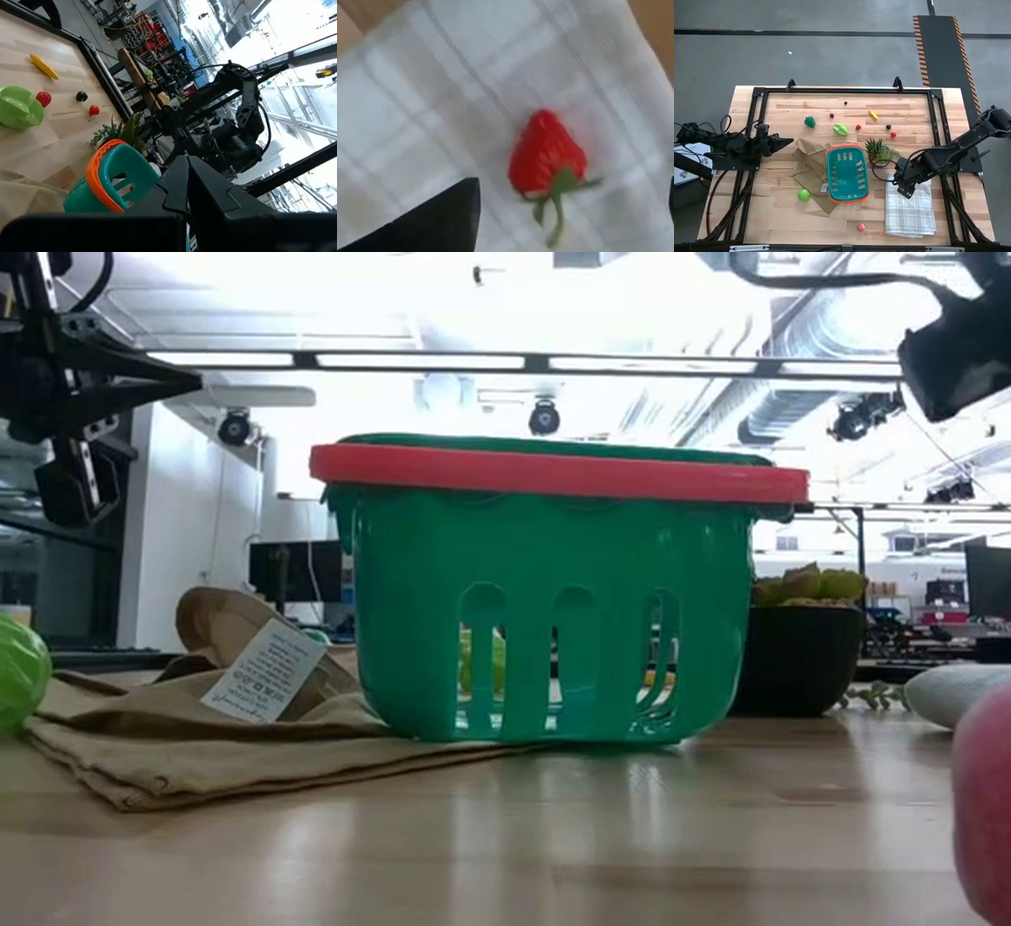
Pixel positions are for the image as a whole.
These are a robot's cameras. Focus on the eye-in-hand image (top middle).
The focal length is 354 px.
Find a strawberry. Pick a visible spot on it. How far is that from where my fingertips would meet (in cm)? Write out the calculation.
Where the fingertips would meet: pixel (580, 191), depth ≈ 10.9 cm
Strawberry: pixel (544, 161), depth ≈ 13.6 cm
Forward = object depth − fingertip depth = 13.6 − 10.9 = 2.7 cm
Right of the fingertips ≈ -1.1 cm
Down from the fingertips ≈ -0.7 cm
Distance = √(forward² + right² + down²) = √(2.7² + (-1.1)² + (-0.7)²) = 3.0 cm
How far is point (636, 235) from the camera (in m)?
0.172
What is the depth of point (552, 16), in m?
0.137
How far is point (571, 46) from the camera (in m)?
0.141
